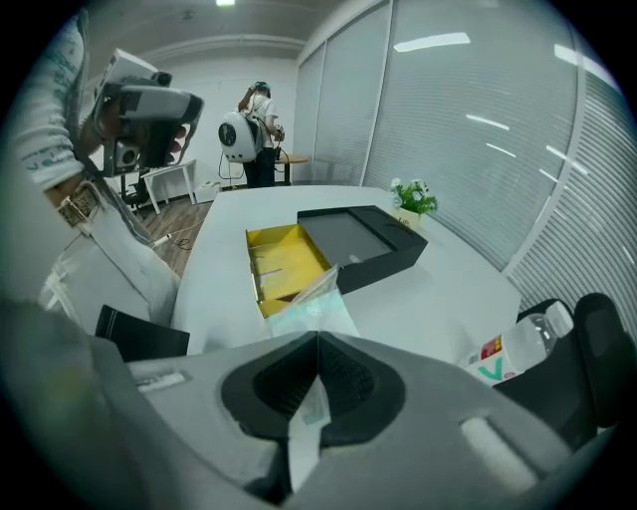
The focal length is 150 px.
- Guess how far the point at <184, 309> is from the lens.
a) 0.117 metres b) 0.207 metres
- b
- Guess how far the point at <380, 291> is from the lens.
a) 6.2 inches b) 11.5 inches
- b
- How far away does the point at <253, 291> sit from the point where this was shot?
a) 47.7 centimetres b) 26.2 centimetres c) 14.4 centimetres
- b
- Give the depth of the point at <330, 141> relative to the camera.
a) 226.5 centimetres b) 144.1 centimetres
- b
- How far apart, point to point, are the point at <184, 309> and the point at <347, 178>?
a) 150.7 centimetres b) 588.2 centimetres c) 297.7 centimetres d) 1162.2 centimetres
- a
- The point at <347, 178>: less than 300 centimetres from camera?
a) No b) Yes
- b
